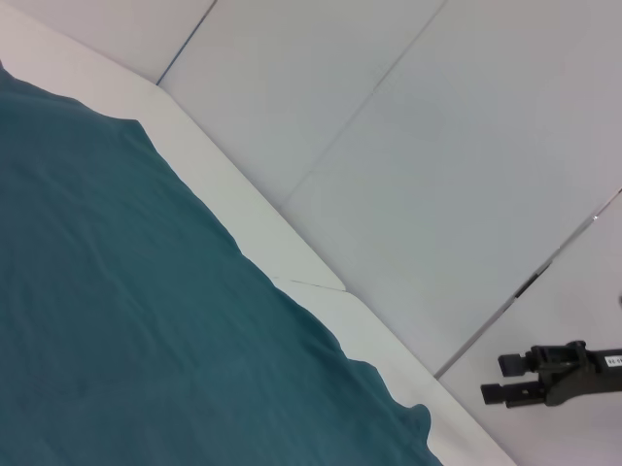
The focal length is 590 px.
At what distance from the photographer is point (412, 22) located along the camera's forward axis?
907 millimetres

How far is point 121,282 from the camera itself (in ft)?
1.47

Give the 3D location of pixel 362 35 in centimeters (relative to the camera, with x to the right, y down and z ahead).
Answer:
(9.2, -32.2, 94.9)

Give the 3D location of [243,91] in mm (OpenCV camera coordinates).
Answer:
(-109, -260, 1060)

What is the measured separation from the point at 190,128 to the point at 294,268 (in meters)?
0.39

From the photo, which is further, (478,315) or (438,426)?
(478,315)

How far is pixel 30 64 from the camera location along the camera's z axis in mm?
728

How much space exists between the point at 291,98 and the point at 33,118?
52.4 centimetres

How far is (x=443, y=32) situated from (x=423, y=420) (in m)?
0.56

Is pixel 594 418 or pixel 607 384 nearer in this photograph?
pixel 607 384

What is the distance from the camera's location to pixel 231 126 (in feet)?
3.50

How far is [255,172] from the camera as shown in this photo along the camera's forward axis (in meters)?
1.03

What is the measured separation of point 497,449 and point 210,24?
85.8 cm

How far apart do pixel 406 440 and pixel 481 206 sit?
392mm

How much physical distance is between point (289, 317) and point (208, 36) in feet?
2.26

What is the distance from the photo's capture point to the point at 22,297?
356mm

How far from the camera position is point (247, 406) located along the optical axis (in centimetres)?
42.9

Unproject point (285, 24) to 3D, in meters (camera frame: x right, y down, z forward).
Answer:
(-0.033, -0.366, 1.025)

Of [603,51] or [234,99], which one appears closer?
[603,51]

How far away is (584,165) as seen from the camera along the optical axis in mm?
770

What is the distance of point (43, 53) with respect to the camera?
800 mm

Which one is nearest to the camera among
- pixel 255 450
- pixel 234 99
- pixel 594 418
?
pixel 255 450

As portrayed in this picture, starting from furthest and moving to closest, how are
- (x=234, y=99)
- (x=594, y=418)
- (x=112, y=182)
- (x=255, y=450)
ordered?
(x=234, y=99)
(x=594, y=418)
(x=112, y=182)
(x=255, y=450)
